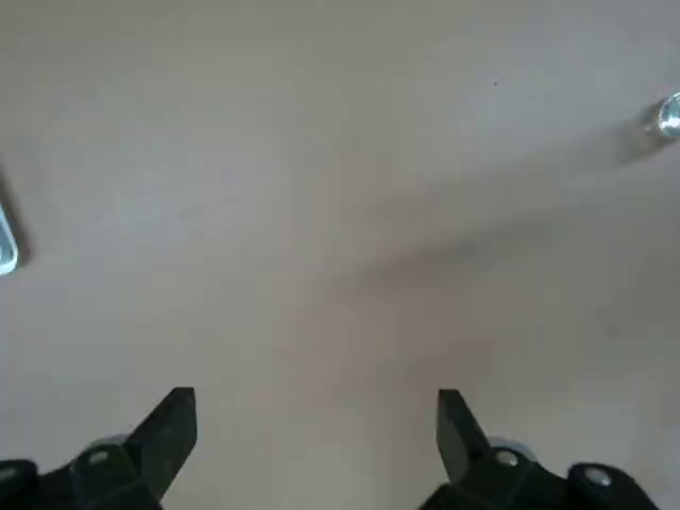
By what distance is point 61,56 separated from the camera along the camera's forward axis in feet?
1.645

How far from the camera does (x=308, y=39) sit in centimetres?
51.9

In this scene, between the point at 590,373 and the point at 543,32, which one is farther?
the point at 590,373

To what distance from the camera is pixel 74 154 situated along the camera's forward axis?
0.520 metres

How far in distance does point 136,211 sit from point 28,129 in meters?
0.162

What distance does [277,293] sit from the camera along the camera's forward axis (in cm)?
56.6

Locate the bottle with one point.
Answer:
(670, 116)

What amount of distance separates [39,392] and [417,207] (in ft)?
1.899

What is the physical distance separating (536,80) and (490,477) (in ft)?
1.920

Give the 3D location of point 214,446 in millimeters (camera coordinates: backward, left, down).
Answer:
(-595, 185, 270)

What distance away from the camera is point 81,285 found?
0.546 meters

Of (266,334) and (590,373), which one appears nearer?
(266,334)

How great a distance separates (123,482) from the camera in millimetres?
80

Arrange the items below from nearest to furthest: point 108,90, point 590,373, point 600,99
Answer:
point 108,90 < point 600,99 < point 590,373

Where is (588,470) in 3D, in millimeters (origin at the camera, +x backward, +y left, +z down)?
(-92, -55, 47)

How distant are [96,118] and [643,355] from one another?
838 mm

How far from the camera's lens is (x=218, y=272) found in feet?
1.822

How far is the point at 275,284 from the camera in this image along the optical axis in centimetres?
56.4
